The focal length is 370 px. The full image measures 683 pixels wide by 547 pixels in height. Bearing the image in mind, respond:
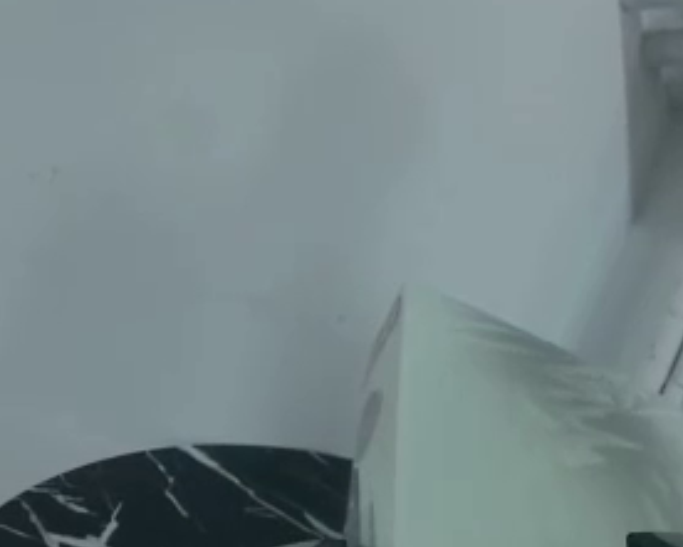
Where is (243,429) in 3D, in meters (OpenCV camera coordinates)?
(-0.152, 0.218, 0.536)

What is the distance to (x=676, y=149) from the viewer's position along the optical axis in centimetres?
87.2

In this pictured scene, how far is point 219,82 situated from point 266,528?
49.9 cm

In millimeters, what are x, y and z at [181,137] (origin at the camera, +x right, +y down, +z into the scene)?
(-184, -155, 444)

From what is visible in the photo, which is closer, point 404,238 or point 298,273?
point 298,273

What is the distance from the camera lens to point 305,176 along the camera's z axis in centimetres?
51.5

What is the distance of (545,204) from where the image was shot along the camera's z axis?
0.732 meters

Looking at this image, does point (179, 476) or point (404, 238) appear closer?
point (179, 476)

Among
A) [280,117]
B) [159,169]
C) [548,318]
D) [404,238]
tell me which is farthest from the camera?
[548,318]

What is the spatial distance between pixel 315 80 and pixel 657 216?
1.011m

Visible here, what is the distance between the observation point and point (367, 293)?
58.9 cm

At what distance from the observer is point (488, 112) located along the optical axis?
2.025 ft

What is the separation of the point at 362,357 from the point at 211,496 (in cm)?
30.7

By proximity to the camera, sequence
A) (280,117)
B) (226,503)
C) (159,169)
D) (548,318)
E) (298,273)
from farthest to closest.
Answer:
(548,318) → (298,273) → (280,117) → (159,169) → (226,503)

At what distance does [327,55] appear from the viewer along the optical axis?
49.1cm

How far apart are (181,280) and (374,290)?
0.894 ft

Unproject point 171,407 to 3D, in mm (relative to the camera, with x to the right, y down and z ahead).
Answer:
(-230, 163, 486)

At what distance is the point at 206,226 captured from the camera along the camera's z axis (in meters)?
0.475

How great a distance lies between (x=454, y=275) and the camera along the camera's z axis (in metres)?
0.660

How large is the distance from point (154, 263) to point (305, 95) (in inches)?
10.57

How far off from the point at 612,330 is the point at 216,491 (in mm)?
1020

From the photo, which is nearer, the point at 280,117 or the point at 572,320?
the point at 280,117

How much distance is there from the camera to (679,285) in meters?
0.593
